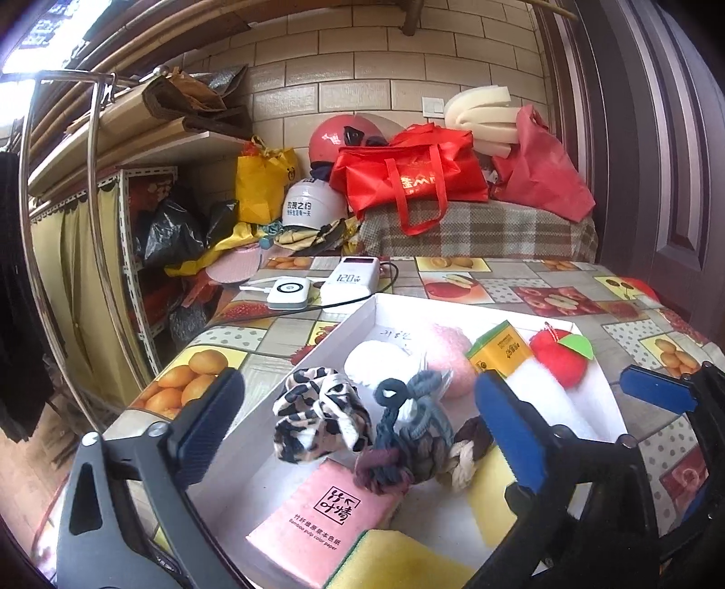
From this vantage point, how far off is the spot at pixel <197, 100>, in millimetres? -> 602 mm
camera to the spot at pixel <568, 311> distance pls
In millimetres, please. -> 356 mm
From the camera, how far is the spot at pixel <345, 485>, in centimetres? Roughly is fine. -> 12 cm
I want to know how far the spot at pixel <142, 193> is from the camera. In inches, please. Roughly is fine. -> 28 in
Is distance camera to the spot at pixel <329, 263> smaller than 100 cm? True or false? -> true
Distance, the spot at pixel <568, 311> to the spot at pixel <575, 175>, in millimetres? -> 511 mm
